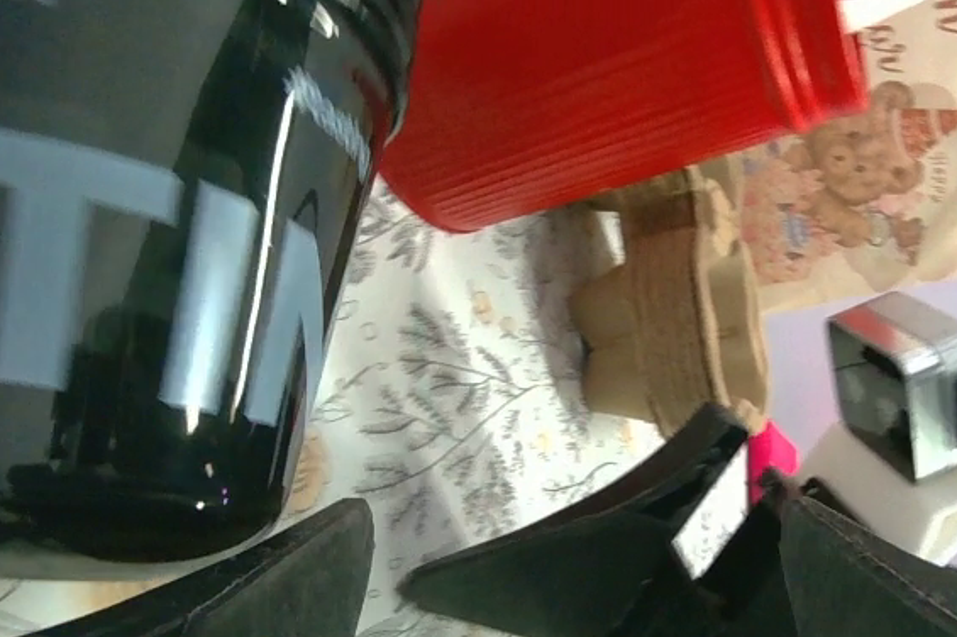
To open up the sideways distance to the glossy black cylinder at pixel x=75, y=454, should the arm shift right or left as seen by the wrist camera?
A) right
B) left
A
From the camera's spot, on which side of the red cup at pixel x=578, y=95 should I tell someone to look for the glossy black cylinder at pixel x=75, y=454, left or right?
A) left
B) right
A
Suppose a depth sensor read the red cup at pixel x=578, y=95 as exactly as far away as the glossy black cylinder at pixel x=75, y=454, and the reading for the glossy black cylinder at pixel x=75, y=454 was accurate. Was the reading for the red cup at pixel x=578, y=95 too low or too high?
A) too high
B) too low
B
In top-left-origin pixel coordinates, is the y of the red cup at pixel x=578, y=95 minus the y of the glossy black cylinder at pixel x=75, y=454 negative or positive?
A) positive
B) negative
B
